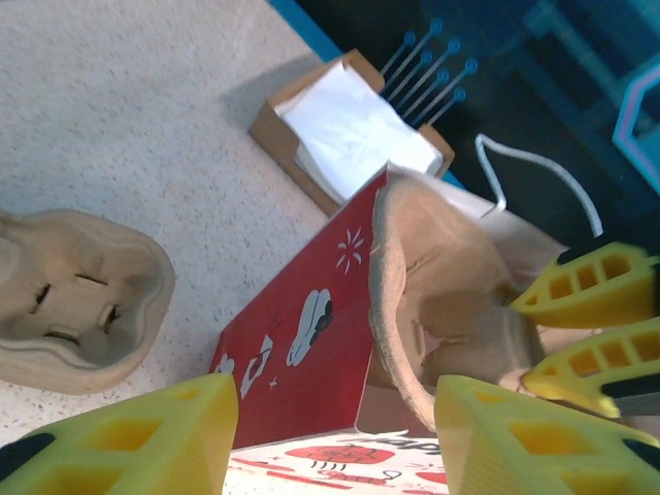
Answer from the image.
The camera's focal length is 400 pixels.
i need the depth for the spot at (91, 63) 41.6 cm
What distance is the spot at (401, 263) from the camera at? 14.1 cm
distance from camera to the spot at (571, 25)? 47.1 cm
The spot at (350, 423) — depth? 11.5 cm
